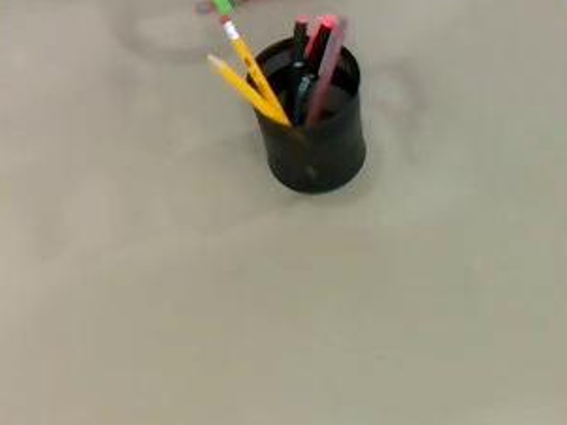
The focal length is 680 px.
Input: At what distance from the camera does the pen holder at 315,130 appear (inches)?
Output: It's roughly 18.9 inches from the lens.
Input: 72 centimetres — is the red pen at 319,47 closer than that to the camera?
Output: Yes
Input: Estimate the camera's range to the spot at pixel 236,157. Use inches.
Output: Its depth is about 22.9 inches.
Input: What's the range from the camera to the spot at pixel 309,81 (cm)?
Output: Around 49.7 centimetres.
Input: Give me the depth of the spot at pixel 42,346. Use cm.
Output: It's about 53.1 centimetres away.
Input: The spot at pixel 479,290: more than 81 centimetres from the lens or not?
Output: No
